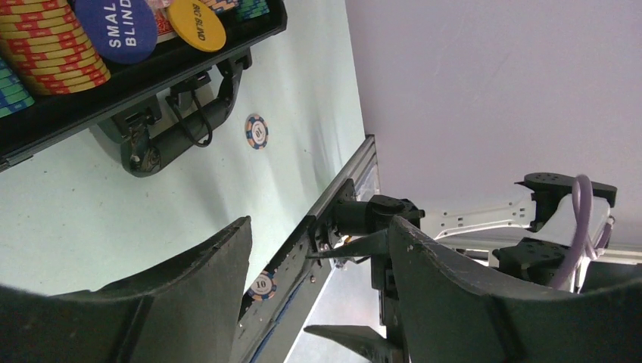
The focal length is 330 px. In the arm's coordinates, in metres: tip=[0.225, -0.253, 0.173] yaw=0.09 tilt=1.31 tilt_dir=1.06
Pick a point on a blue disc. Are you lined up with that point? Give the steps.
Blue disc: at (119, 22)
Where the gripper would land if it went straight down: (97, 216)
Gap right in the picture ≈ -0.013 m (measured parallel to the ground, though from here the point appears right of the landing spot)
Gap up in the picture ≈ 0.121 m
Picture right, in the arm's axes = (cos(yaw), sin(yaw)) = (cos(0.09), sin(0.09)) = (0.996, 0.090)
Picture up, in the arm's axes = (-sin(yaw), cos(yaw)) = (-0.090, 0.996)
Move = gap right × picture right + gap up × picture up = -0.013 × (0.996, 0.090) + 0.121 × (-0.090, 0.996) = (-0.024, 0.119) m
New position = tip + move = (0.225, -0.253) + (-0.024, 0.119) = (0.201, -0.134) m
Distance to move = √((-0.024)² + 0.119²) = 0.121 m
Lined up (within 0.02 m)? 0.121 ≥ 0.02, so no
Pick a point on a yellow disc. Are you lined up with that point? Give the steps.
Yellow disc: at (192, 18)
Where the gripper would land if it went straight down: (97, 216)
Gap right in the picture ≈ 0.042 m
Gap up in the picture ≈ 0.151 m
Picture right, in the arm's axes = (cos(yaw), sin(yaw)) = (cos(0.09), sin(0.09)) = (0.996, 0.090)
Picture up, in the arm's axes = (-sin(yaw), cos(yaw)) = (-0.090, 0.996)
Move = gap right × picture right + gap up × picture up = 0.042 × (0.996, 0.090) + 0.151 × (-0.090, 0.996) = (0.028, 0.154) m
New position = tip + move = (0.225, -0.253) + (0.028, 0.154) = (0.253, -0.099) m
Distance to move = √(0.028² + 0.154²) = 0.157 m
Lined up (within 0.02 m)? 0.157 ≥ 0.02, so no
